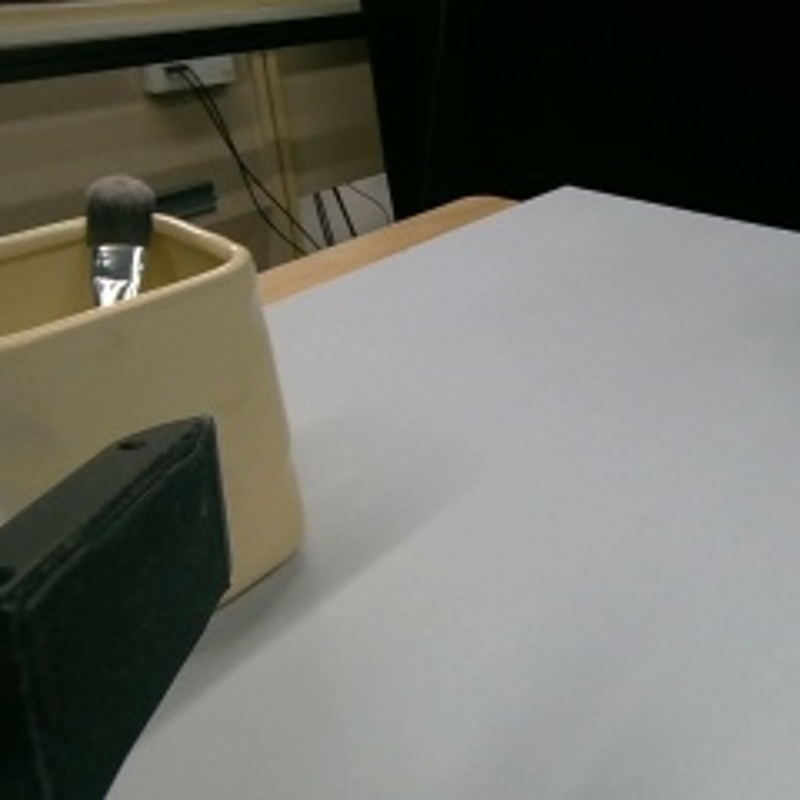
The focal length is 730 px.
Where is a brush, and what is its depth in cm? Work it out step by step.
Location: (121, 195)
Opposite edges: (88, 240), (148, 240)
Size in the image = 148 - 88 = 60 px
Actual size ≈ 1.9 cm
Distance = focal length × actual size / size in the image = 730 × 1.9 / 60 = 23.1 cm
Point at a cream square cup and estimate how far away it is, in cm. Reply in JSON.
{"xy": [41, 375], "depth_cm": 16.3}
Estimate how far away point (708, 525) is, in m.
0.261
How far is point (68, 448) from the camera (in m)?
0.175
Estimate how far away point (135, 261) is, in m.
0.226
